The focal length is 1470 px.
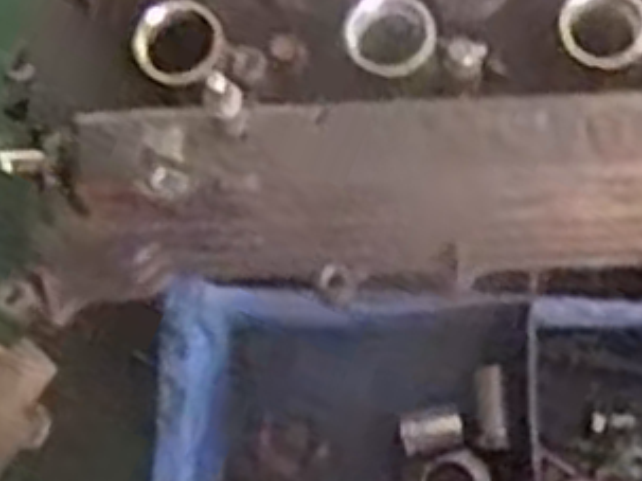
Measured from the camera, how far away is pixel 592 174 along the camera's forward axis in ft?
1.834

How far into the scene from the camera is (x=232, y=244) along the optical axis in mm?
624

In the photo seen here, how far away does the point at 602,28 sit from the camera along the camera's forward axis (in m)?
0.589

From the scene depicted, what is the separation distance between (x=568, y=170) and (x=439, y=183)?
0.051m

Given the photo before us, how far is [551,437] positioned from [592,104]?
0.189 metres

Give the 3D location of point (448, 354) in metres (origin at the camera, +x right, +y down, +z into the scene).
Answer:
(0.059, 0.052, 0.681)

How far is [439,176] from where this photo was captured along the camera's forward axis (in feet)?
1.886

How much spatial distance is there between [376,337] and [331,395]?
0.034 metres

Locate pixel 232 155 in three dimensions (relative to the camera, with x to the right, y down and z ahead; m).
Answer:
(-0.034, -0.033, 0.569)

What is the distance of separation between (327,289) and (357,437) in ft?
0.310

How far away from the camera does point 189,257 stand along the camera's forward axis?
2.068 ft

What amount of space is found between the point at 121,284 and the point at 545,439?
0.206 metres

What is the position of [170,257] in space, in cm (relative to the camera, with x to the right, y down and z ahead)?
(-6.4, 0.7, 63.2)

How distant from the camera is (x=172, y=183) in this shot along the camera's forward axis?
22.43 inches

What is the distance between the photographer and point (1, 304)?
636 mm

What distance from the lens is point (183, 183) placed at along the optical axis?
0.571 m

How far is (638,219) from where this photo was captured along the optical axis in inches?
22.77

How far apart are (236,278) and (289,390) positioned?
77 mm
